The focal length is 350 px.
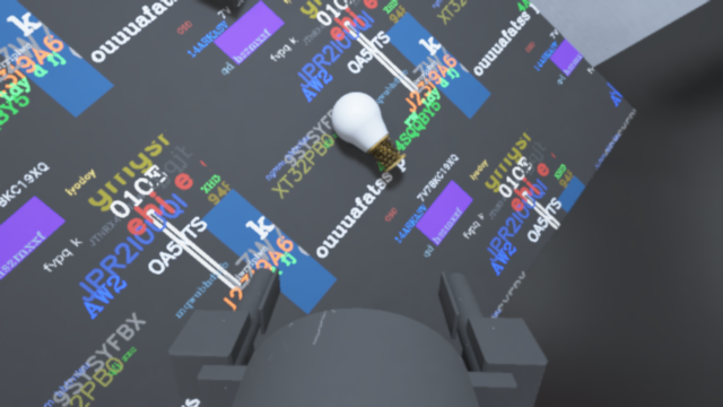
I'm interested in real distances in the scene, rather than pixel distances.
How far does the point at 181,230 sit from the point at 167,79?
13.0cm

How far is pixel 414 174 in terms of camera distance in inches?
13.35

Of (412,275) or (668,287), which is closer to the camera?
(412,275)

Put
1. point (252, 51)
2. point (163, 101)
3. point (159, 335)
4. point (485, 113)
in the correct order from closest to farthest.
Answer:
point (159, 335) → point (163, 101) → point (252, 51) → point (485, 113)

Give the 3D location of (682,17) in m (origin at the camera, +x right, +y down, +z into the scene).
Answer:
(1.471, -0.851, 1.592)

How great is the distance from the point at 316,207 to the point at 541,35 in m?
0.318

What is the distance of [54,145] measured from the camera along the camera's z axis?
0.276m

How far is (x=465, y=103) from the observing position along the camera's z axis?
360mm

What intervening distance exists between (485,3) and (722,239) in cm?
184.0

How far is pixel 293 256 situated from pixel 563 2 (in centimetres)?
66.0

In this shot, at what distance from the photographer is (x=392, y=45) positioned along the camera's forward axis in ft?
1.147

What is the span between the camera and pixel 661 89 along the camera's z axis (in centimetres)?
151.5

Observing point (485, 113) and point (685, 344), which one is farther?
point (685, 344)

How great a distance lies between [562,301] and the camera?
50.93 inches

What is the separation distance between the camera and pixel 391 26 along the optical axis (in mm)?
352

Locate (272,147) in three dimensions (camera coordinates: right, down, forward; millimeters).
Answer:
(-80, -50, 313)

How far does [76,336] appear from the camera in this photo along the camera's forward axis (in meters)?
0.265
